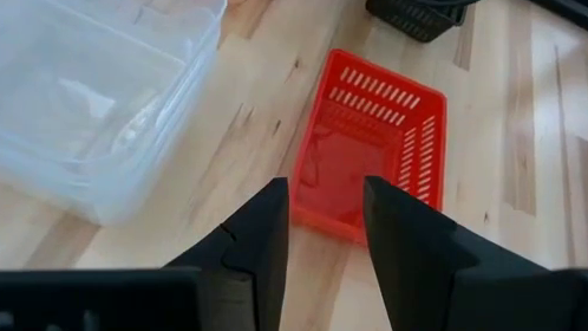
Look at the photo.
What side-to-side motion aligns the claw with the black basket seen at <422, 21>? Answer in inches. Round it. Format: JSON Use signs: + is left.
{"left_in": -5}
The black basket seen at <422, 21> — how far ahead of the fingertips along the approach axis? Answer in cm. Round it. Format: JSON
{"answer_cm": 35}
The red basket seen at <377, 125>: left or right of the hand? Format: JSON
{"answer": "right"}
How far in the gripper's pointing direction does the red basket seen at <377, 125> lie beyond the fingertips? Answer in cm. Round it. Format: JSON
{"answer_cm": 26}
